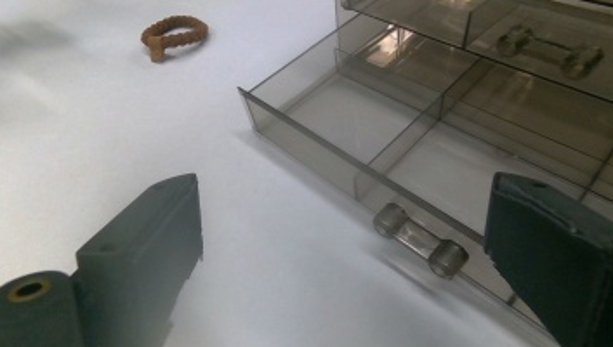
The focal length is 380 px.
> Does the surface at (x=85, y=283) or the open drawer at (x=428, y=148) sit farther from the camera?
the open drawer at (x=428, y=148)
